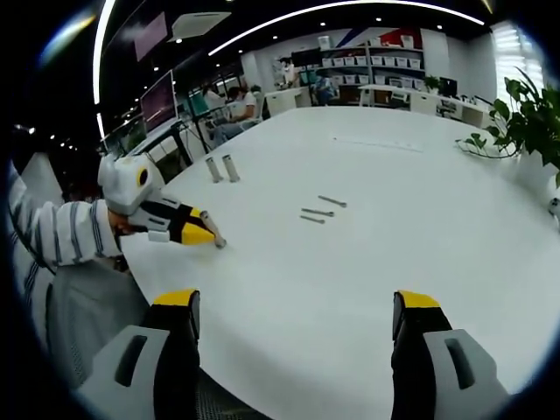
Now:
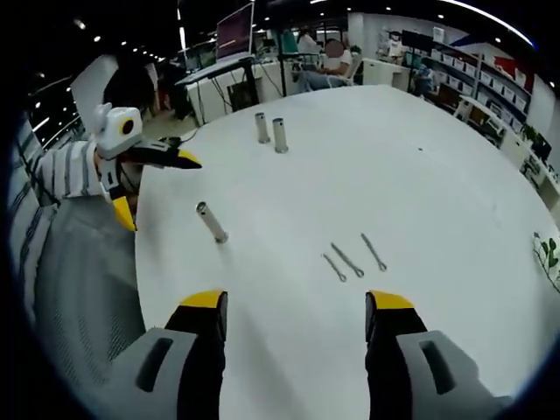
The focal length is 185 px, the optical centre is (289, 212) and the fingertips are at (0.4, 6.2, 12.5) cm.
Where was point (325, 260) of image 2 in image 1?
[302, 219]
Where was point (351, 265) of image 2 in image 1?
[322, 213]
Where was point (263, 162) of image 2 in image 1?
[225, 192]
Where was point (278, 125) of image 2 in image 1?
[228, 160]
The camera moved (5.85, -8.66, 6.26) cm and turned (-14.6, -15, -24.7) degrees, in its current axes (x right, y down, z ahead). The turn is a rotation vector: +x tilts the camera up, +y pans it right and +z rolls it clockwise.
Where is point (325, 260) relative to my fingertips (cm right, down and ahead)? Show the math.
In image 1: (302, 219)
Lens distortion: small
Without the rotation = (302, 219) rotated by (14.6, 15, 24.7) degrees = (358, 188)
Parallax in y = 188 − 260 = -72 px
Pixels from centre = 188 − 212 = -24 px
Depth = (focal length × move down − pixels from centre × move ahead) ÷ parallax = (185 × (-8.66) − (-24) × 6.26) ÷ (-72) = (-1602.1 − (-150.24)) ÷ (-72) = -1451.86 ÷ (-72) = 20.2 cm
Right of the camera ≈ 4.0 cm
Down from the camera ≈ 5.4 cm
Offset = (right, down, depth) − fingertips = (4.0, 5.4, 20.2) − (0.4, 6.2, 12.5) = (3.6, -0.8, 7.7) cm
If I closed now, would that point be between the fingertips? no
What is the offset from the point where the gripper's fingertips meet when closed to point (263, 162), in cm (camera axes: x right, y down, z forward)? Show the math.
In image 1: (225, 192)
Lens distortion: too large to triangulate
Depth by eye ≈ 32.1 cm
Right of the camera ≈ -4.6 cm
Down from the camera ≈ -8.9 cm
Offset = (right, down, depth) − fingertips = (-4.6, -8.9, 32.1) − (0.4, 6.2, 12.5) = (-5.0, -15.1, 19.6) cm
If I closed now, would that point be between the fingertips? no
